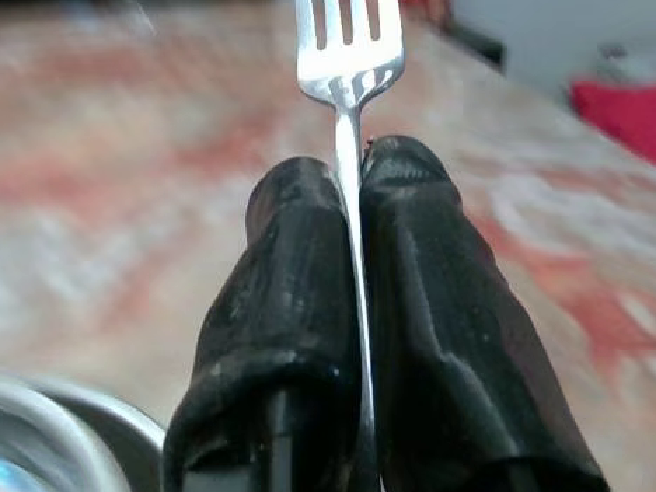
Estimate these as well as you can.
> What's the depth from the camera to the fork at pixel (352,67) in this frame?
Its depth is about 11.5 centimetres.
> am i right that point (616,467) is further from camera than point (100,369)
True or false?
False
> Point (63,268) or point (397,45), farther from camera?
Point (63,268) is deeper.
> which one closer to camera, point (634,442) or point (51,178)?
Point (634,442).
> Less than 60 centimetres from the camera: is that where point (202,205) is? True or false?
True
